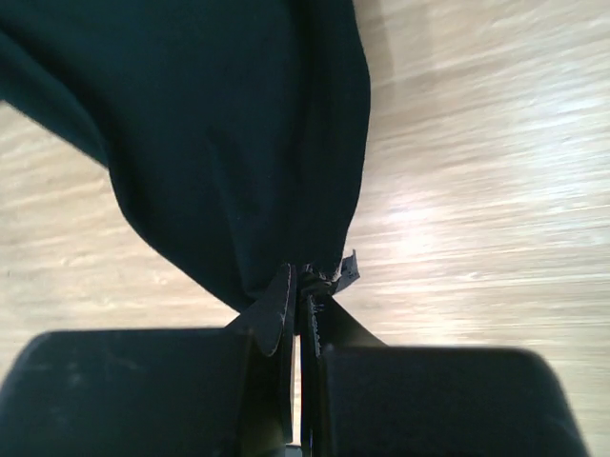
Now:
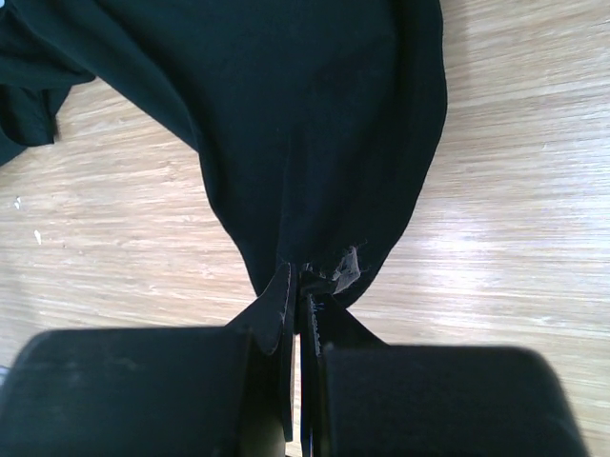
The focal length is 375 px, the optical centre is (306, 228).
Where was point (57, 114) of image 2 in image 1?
out of view
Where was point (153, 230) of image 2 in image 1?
[99, 244]
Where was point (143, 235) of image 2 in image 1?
[89, 251]
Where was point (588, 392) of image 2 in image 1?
[517, 334]
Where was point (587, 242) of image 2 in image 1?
[496, 200]
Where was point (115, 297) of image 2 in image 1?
[72, 317]
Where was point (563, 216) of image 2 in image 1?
[473, 179]
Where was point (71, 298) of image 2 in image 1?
[25, 325]
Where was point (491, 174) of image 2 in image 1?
[405, 149]
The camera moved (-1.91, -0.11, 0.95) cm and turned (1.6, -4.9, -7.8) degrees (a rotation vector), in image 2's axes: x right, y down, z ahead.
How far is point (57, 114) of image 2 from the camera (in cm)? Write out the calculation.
In image 1: out of view, so can't triangulate
Estimated depth ≈ 33.1 cm
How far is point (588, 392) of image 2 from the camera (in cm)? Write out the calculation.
In image 1: (517, 334)
Lens distortion: small
Without the rotation = (517, 334) rotated by (-1.6, 4.9, 7.8) degrees = (545, 383)
Shift in x = 545 - 588 = -43 px
Pixels from centre = 545 - 306 = 239 px
Depth = (focal length · move right - pixels from centre · move ahead) / shift = (375 · (-1.91) - 239 · 0.95) / (-43) = (-716.25 - 227.05) / (-43) = -943.3 / (-43) = 21.9 cm
